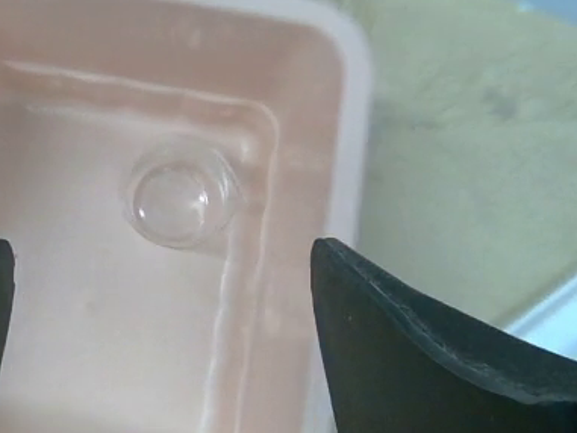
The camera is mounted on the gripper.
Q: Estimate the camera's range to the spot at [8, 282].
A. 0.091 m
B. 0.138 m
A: B. 0.138 m
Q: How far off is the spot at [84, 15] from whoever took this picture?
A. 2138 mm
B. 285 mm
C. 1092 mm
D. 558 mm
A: B. 285 mm
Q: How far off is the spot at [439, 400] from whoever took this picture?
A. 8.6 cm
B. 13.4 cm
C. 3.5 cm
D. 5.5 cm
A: A. 8.6 cm
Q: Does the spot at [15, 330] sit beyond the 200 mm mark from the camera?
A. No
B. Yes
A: B. Yes
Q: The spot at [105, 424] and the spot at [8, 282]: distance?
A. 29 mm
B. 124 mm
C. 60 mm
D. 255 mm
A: D. 255 mm
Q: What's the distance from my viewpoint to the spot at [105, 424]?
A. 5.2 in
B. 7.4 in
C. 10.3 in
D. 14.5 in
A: D. 14.5 in
